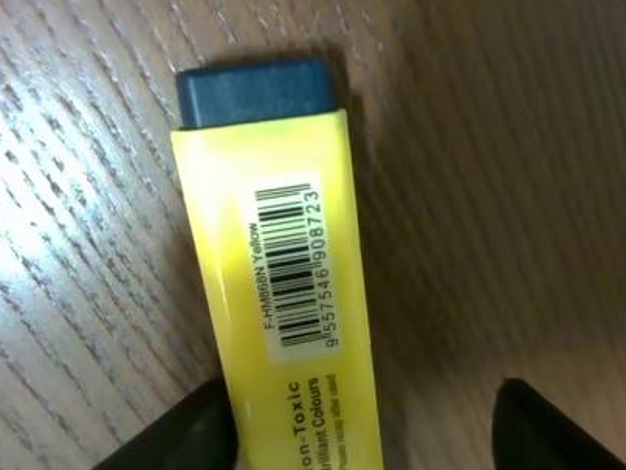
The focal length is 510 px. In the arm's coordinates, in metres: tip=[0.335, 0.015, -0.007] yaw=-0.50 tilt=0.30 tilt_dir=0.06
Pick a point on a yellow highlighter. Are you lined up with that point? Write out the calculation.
Yellow highlighter: pixel (259, 141)
Spot straight below the gripper: (356, 405)
Offset right in the picture ≈ -0.016 m
Offset up in the picture ≈ 0.050 m
Picture right, in the arm's axes = (cos(yaw), sin(yaw)) = (cos(-0.50), sin(-0.50)) = (0.878, -0.479)
Picture up, in the arm's axes = (-sin(yaw), cos(yaw)) = (0.479, 0.878)
Move = offset right × picture right + offset up × picture up = -0.016 × (0.878, -0.479) + 0.050 × (0.479, 0.878) = (0.010, 0.052) m
Target = tip + move = (0.335, 0.015) + (0.010, 0.052) = (0.345, 0.067) m
Length of the move = √(0.010² + 0.052²) = 0.053 m
Lined up (within 0.02 m)? 0.053 ≥ 0.02, so no
